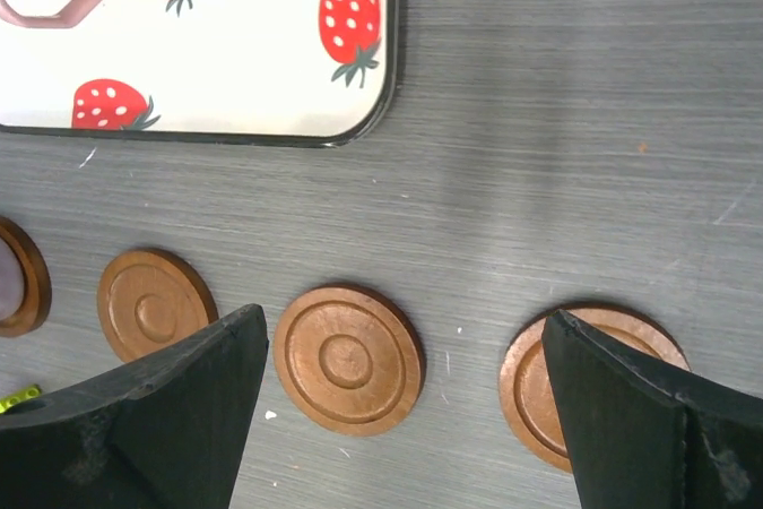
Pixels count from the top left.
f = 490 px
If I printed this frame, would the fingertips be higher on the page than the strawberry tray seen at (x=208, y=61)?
No.
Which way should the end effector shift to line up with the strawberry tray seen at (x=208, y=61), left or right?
Left.
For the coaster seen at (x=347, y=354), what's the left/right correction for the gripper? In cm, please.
4.2 centimetres left.
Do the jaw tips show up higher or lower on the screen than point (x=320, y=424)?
Higher.
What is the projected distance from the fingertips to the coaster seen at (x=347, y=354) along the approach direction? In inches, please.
Approximately 3.3 inches.
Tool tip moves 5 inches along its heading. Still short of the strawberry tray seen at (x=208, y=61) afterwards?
Yes.
